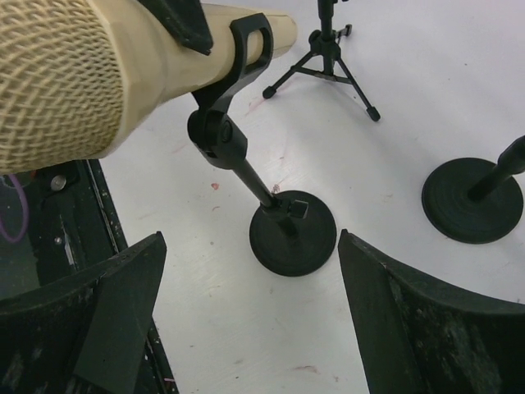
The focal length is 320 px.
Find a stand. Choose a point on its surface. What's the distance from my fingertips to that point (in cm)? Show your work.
Where the fingertips would meet: at (251, 241), depth ≈ 14.9 cm
Stand: at (472, 197), depth ≈ 38.3 cm
Ahead = object depth − fingertip depth = 38.3 − 14.9 = 23.4 cm
Right of the fingertips ≈ 25.6 cm
Down from the fingertips ≈ -2.1 cm
Distance = √(ahead² + right² + down²) = √(23.4² + 25.6² + (-2.1)²) = 34.7 cm
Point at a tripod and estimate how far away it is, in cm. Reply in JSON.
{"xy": [323, 40], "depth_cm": 42.2}
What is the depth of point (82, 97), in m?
0.08
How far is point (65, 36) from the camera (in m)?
0.07
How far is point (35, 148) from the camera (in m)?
0.08
